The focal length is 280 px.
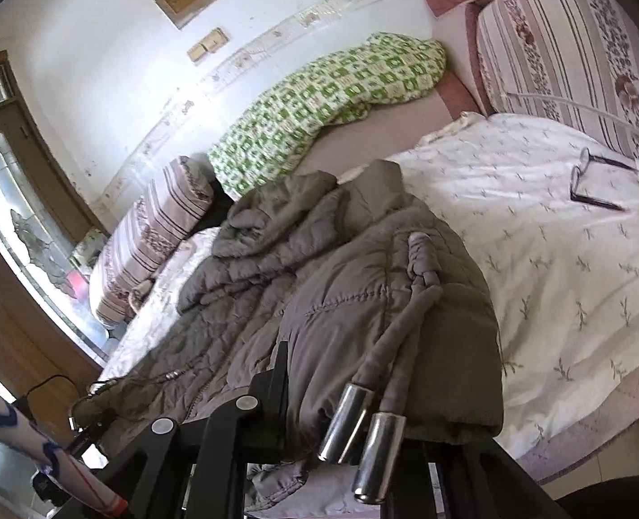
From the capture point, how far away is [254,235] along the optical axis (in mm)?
468

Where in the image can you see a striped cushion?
[579,45]

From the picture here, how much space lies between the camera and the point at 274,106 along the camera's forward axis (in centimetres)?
66.7

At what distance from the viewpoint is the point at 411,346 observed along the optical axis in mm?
72

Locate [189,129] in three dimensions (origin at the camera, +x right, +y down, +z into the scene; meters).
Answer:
(-0.545, -0.562, 0.990)

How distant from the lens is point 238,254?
1.552ft

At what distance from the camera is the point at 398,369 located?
6.7 centimetres

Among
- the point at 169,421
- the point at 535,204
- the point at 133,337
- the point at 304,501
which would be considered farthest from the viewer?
the point at 133,337

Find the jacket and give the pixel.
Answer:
[359, 292]

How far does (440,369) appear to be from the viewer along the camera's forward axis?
70mm

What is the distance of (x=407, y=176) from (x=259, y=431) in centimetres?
54.7

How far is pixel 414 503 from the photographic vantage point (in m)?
0.039

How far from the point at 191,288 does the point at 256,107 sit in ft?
1.818

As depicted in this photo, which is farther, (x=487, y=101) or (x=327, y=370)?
(x=487, y=101)

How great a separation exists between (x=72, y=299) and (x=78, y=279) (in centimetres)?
10.9

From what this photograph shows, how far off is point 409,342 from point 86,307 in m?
1.483

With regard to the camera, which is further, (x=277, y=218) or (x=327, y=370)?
(x=277, y=218)

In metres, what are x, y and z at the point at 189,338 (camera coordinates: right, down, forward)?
(-0.216, 0.129, 0.408)

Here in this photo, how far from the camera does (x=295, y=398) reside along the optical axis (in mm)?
77
